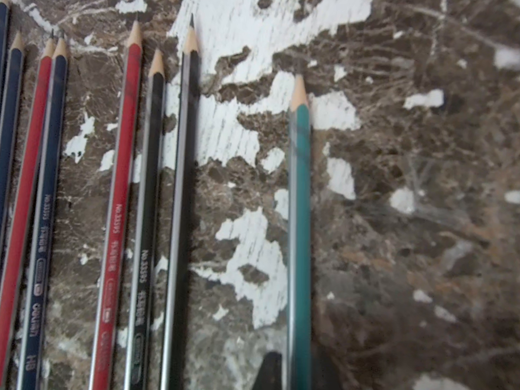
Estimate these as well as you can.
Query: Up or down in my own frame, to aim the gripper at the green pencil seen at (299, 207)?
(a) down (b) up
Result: b
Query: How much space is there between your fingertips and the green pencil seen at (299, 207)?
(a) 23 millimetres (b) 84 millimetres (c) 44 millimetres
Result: c
